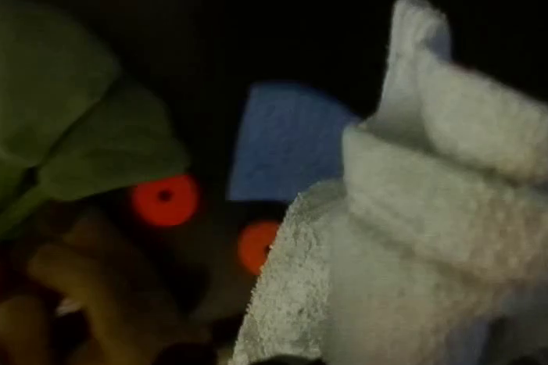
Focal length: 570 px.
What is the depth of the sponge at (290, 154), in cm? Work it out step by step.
Real size ~ 6.6 cm
Endpoints: (279, 200), (307, 87)
Size in the image = sqrt((307 - 279)**2 + (200 - 87)**2) = 116 px
Distance = focal length * real size / size in the image = 570 * 6.6 / 116 = 32.4 cm
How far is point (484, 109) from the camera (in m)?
0.113
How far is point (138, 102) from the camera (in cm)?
30.3
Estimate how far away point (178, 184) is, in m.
0.330
